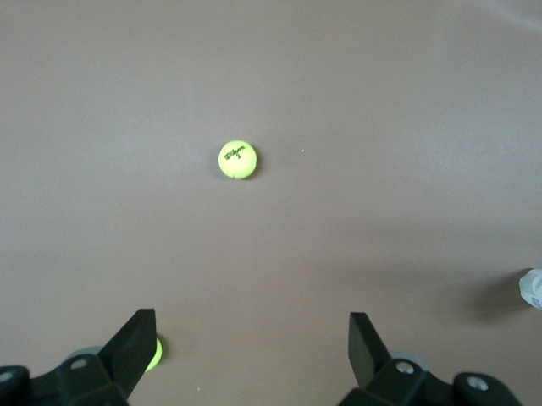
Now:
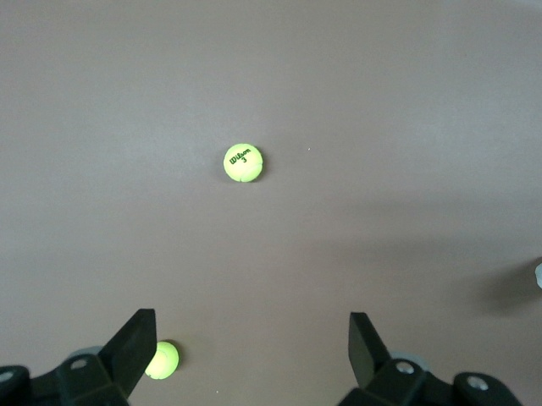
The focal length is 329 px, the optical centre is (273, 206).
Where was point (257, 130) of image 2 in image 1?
[254, 129]
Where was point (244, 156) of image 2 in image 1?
[238, 153]
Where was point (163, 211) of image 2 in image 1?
[156, 203]
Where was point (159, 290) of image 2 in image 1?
[147, 282]
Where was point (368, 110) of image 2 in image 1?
[363, 115]
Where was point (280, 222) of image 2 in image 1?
[271, 220]
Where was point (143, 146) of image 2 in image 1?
[140, 139]
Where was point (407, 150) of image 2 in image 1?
[399, 157]
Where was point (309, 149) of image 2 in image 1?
[303, 150]
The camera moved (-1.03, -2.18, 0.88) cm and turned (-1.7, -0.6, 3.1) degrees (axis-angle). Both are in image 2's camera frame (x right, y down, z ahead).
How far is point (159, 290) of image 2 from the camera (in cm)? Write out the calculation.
Same point in image 1: (147, 282)
Lens distortion: small
Without the rotation = (147, 282) rotated by (1.7, 0.6, -3.1) degrees = (156, 278)
Parallax in y = 278 − 290 = -12 px
Pixels from centre = 278 − 206 = 72 px
Depth = (focal length × move down − pixels from centre × move ahead) / parallax = (329 × (-2.18) − 72 × 0.88) / (-12) = (-717.22 − 63.36) / (-12) = -780.58 / (-12) = 65.0 cm
